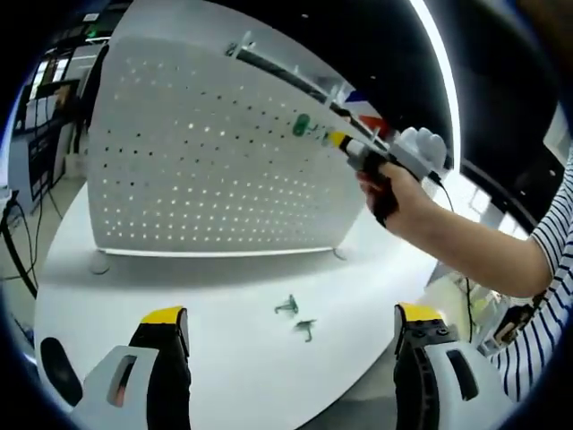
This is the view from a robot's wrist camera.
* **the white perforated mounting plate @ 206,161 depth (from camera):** 11 inches
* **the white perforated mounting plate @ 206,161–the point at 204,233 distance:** 6 inches
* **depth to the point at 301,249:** 22 inches
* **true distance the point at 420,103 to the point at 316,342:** 157 inches
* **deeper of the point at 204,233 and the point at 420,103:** the point at 420,103
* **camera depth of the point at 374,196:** 11 inches
